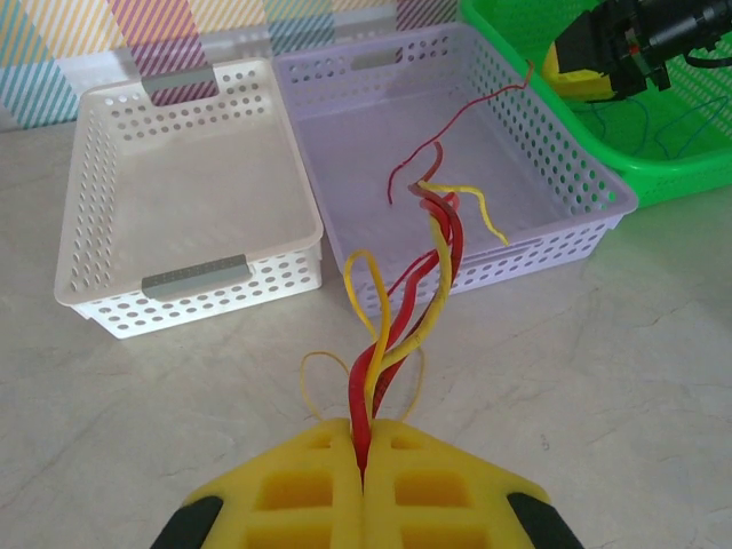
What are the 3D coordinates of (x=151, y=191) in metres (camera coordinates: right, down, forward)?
(-0.236, -0.096, 0.508)

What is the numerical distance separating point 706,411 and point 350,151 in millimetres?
422

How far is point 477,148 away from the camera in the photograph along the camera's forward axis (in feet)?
1.74

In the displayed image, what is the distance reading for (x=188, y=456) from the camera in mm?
342

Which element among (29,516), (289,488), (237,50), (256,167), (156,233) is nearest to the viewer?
(289,488)

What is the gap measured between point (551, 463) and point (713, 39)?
1.204 feet

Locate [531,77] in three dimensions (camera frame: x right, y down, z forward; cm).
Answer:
(17.6, -20.4, 45.7)

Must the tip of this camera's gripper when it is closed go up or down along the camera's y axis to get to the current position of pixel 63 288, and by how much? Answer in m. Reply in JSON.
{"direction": "up", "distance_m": 0.026}

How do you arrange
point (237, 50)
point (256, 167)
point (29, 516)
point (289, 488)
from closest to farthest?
1. point (289, 488)
2. point (29, 516)
3. point (256, 167)
4. point (237, 50)

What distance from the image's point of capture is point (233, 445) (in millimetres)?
346

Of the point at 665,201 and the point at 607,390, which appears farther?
the point at 665,201

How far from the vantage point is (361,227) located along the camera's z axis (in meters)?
0.47

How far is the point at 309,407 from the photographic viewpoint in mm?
360

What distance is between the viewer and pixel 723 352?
373 millimetres

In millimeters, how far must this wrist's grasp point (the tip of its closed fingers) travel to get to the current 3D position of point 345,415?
274

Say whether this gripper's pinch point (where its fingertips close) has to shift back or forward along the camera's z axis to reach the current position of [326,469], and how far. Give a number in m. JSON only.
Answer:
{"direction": "back", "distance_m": 0.022}

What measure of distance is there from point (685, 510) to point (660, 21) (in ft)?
1.23

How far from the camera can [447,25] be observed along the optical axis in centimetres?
54.4

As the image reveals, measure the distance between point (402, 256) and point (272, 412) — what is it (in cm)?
18.9

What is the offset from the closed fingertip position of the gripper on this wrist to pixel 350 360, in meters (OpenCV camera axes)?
(-0.008, 0.037, 0.290)

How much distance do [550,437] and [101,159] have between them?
51.0cm

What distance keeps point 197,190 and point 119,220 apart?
0.09 metres

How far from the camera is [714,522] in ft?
0.99

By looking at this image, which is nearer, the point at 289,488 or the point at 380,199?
the point at 289,488

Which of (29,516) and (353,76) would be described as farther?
(353,76)

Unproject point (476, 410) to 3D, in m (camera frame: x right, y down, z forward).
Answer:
(0.092, 0.106, 0.354)

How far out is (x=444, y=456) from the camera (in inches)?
2.90
